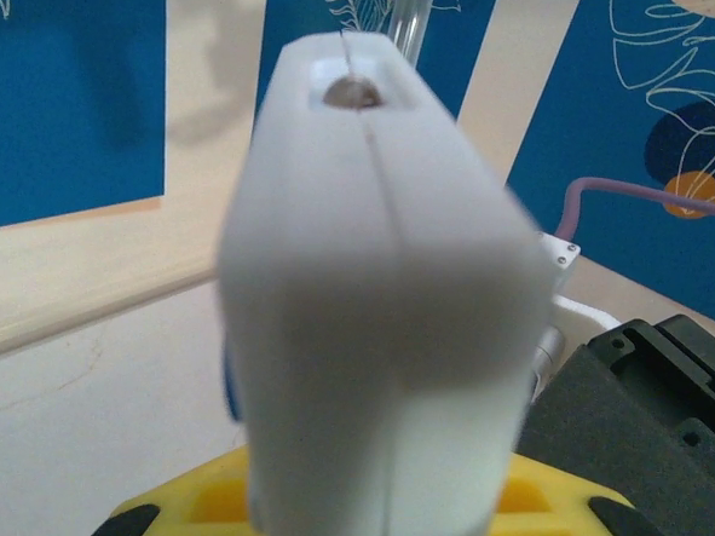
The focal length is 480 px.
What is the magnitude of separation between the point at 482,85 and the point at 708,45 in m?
0.28

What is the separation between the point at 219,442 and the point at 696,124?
25.46 inches

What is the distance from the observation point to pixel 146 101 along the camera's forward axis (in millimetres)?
493

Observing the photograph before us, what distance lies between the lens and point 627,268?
0.65m

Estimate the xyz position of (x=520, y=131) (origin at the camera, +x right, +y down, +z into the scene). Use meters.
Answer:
(0.240, -0.201, 0.695)

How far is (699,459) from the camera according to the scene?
0.10m

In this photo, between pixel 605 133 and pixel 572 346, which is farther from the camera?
pixel 605 133

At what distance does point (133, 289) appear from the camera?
1.914 feet

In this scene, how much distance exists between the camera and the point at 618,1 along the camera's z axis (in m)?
0.58

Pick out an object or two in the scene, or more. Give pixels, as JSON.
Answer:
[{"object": "remote", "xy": [378, 323]}]

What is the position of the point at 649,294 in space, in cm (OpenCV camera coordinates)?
(40.2, 3.7, 64.3)

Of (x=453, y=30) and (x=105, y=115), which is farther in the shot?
(x=453, y=30)

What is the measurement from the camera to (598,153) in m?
0.64

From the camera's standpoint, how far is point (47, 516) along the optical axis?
35.8cm

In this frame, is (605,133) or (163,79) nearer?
(163,79)

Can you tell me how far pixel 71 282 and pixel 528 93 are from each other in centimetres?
63.4

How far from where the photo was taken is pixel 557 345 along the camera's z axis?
0.559 ft
